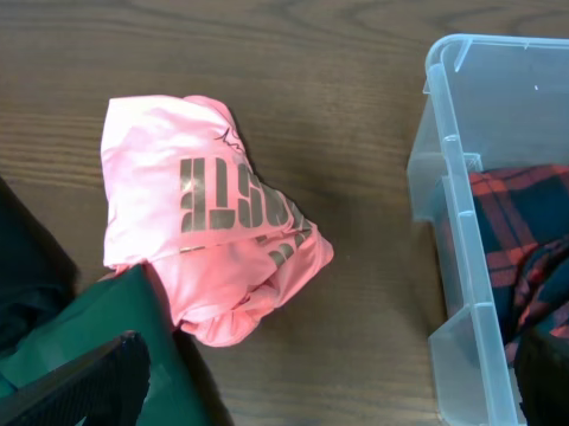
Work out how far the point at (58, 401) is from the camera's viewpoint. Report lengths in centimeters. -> 7.0 centimetres.
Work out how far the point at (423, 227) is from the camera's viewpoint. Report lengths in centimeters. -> 34.3 centimetres.
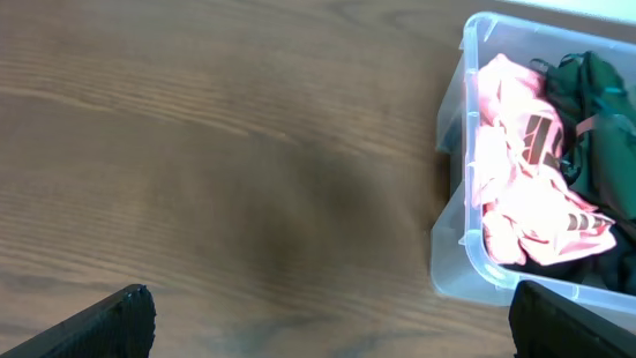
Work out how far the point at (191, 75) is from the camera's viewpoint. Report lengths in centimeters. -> 47.1 centimetres.
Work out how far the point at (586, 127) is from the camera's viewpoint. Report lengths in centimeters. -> 30.8 centimetres.
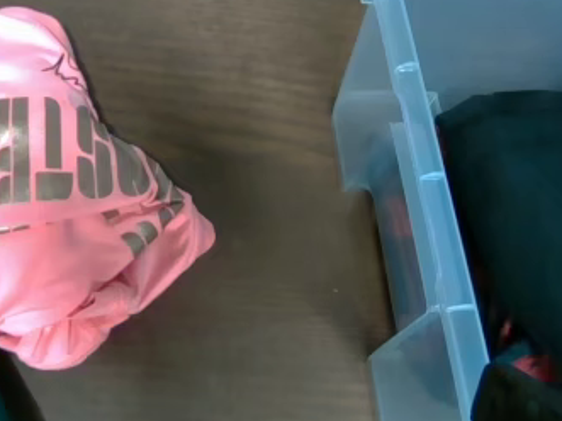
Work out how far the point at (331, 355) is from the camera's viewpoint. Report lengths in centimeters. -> 32.3 centimetres.
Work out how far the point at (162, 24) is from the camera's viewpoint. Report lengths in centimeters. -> 38.1 centimetres.
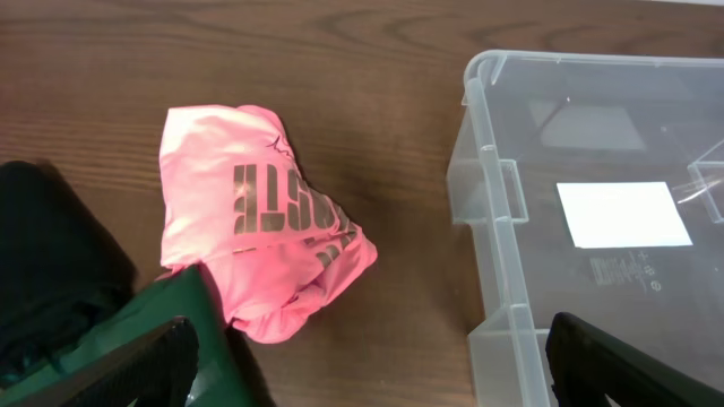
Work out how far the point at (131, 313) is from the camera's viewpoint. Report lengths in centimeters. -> 26.0 centimetres.
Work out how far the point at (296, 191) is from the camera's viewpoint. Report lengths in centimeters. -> 31.7 centimetres.
